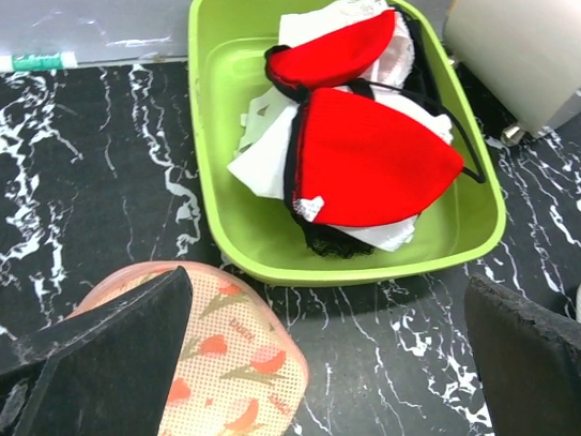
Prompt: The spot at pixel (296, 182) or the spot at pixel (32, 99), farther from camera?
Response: the spot at pixel (32, 99)

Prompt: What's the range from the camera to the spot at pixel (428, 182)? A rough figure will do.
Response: 36 cm

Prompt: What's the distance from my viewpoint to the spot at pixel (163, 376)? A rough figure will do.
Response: 13 cm

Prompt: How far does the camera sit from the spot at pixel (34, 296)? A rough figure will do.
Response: 40 cm

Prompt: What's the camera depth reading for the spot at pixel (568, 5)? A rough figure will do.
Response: 41 cm

